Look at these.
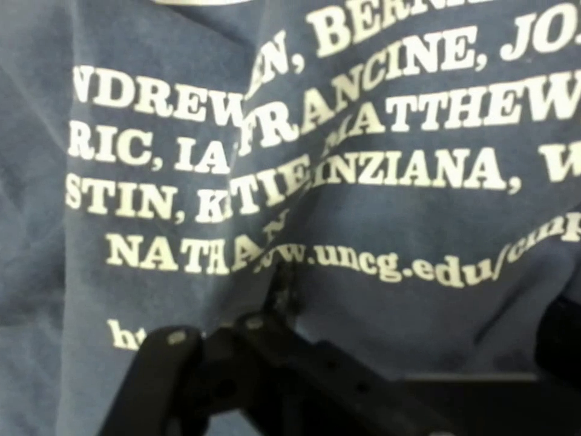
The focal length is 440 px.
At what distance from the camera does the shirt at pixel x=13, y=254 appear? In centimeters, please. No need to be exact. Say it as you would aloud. twenty-one centimetres
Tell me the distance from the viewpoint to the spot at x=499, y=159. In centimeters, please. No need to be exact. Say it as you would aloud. eleven centimetres
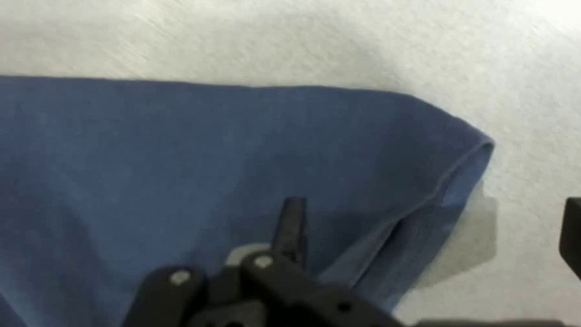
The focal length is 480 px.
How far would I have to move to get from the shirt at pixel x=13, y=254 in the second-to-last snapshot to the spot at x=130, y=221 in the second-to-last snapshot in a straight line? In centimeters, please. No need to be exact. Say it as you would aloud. nine centimetres
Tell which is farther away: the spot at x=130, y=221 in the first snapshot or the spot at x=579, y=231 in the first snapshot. the spot at x=130, y=221 in the first snapshot
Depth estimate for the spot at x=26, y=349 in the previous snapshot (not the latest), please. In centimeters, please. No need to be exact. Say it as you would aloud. twenty-two centimetres
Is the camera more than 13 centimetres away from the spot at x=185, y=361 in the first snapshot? no
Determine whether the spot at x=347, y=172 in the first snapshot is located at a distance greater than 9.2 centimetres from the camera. yes
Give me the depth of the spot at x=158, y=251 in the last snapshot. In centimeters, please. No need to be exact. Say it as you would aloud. twenty-three centimetres
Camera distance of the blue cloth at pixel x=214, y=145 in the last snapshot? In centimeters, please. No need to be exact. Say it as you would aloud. twenty-one centimetres
